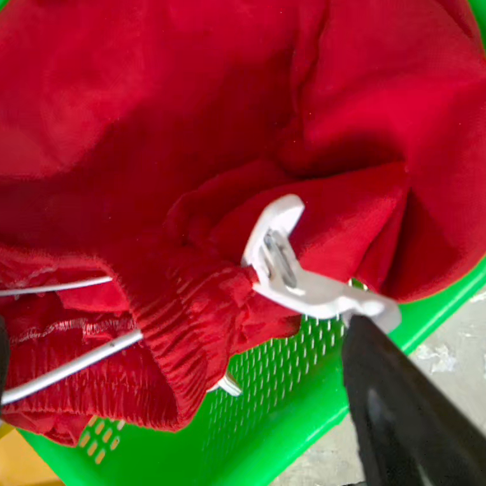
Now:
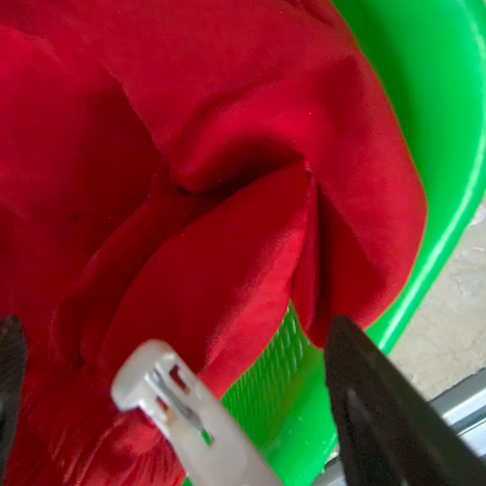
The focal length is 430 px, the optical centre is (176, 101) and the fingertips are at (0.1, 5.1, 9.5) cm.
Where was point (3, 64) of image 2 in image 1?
[193, 21]
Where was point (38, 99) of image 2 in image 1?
[199, 62]
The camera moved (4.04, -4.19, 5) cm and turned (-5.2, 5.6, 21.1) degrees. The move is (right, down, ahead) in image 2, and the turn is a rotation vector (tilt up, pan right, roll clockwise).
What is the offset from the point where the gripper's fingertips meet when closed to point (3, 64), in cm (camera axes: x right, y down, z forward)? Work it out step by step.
Same point in image 1: (193, 21)
Lens distortion: small
Corrected for the turn = (193, 21) rotated by (5.2, -5.6, -21.1) degrees = (114, -13)
Parallax in x = 114 − 3 = 111 px
Pixels from centre = 114 − 176 = -62 px
Depth = (focal length × move right − pixels from centre × move ahead) ÷ parallax = (430 × 4.04 − (-62) × 5) ÷ 111 = (1737.2 − (-310)) ÷ 111 = 2047.2 ÷ 111 = 18.4 cm
Right of the camera = (x − centre x) × depth ÷ focal length = (3 − 176) × 18.4 ÷ 430 = -7.4 cm
Down from the camera = (y − centre y) × depth ÷ focal length = (64 − 101) × 18.4 ÷ 430 = -1.6 cm
Offset = (right, down, depth) − fingertips = (-7.4, -1.6, 18.4) − (0.1, 5.1, 9.5) = (-7.5, -6.7, 8.9) cm
Between the fingers? no
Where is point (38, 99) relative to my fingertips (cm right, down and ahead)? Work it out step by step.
Same point in image 1: (199, 62)
Lens distortion: small
Corrected for the turn = (199, 62) rotated by (5.2, -5.6, -21.1) degrees = (135, 25)
Parallax in x = 135 − 38 = 97 px
Pixels from centre = 135 − 176 = -41 px
Depth = (focal length × move right − pixels from centre × move ahead) ÷ parallax = (430 × 4.04 − (-41) × 5) ÷ 97 = (1737.2 − (-205)) ÷ 97 = 1942.2 ÷ 97 = 20.0 cm
Right of the camera = (x − centre x) × depth ÷ focal length = (38 − 176) × 20.0 ÷ 430 = -6.4 cm
Down from the camera = (y − centre y) × depth ÷ focal length = (99 − 101) × 20.0 ÷ 430 = -0.1 cm
Offset = (right, down, depth) − fingertips = (-6.4, -0.1, 20.0) − (0.1, 5.1, 9.5) = (-6.5, -5.2, 10.5) cm
Between the fingers? no
